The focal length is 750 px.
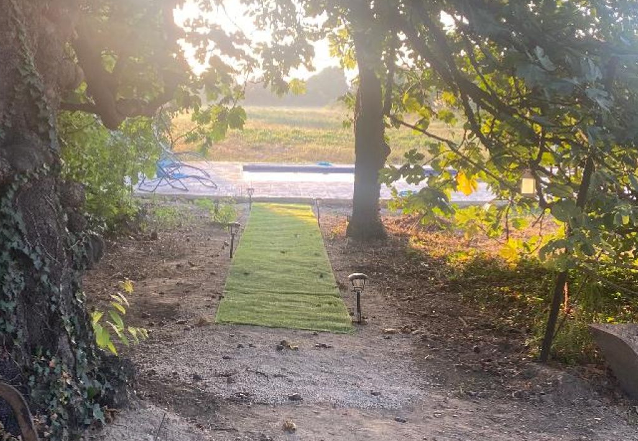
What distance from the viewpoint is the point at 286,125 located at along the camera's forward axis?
4077cm

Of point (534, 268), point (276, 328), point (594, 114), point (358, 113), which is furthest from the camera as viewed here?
point (358, 113)

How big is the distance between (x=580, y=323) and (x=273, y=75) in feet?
12.1

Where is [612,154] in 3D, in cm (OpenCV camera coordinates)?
(197, -44, 512)

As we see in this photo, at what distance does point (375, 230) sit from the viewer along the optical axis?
12.9 m

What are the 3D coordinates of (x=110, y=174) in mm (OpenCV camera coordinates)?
(-3107, -690, 11197)

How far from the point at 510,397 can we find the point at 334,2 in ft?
11.0

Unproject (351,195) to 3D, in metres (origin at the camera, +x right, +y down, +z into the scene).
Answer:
(0.80, -0.61, 18.87)

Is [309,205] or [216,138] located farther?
[309,205]

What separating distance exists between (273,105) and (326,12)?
4849cm

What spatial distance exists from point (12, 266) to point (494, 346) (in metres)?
4.94

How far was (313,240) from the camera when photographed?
12.9 meters

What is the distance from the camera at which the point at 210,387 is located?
569 centimetres

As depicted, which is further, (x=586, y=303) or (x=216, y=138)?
(x=586, y=303)

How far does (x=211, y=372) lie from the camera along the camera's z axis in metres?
6.09

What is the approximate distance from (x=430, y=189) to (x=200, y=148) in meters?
2.61

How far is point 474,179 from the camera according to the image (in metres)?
7.57

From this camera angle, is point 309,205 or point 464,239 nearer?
point 464,239

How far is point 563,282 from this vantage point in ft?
21.1

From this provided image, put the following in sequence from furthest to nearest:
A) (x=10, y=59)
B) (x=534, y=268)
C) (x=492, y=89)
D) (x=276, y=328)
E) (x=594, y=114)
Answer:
(x=534, y=268) → (x=276, y=328) → (x=492, y=89) → (x=594, y=114) → (x=10, y=59)

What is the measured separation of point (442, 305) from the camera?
8.96 metres

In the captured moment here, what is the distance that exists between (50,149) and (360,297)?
5.04m

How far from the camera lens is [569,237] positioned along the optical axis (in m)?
5.01
